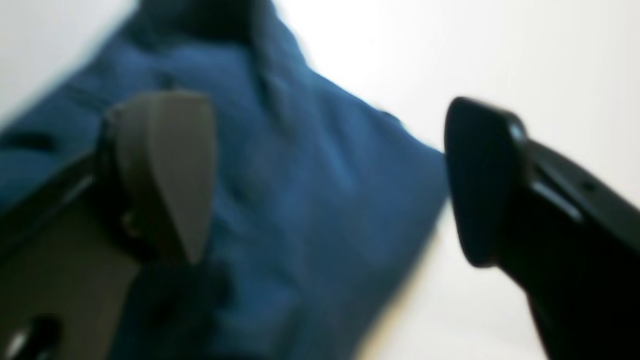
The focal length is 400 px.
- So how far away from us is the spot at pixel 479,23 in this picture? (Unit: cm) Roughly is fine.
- Along the camera's viewing axis, the spot at pixel 479,23 is 30 centimeters out.
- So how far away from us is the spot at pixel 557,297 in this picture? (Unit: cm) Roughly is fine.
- Along the camera's viewing axis, the spot at pixel 557,297 is 7 centimeters out.
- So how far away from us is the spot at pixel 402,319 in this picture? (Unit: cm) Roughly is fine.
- Along the camera's viewing axis, the spot at pixel 402,319 is 24 centimeters out.
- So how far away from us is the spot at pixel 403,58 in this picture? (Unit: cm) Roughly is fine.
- Along the camera's viewing axis, the spot at pixel 403,58 is 28 centimeters out.
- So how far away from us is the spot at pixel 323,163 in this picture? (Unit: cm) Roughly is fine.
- Along the camera's viewing axis, the spot at pixel 323,163 is 23 centimeters out.
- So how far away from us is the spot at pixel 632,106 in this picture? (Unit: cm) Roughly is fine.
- Along the camera's viewing axis, the spot at pixel 632,106 is 32 centimeters out.
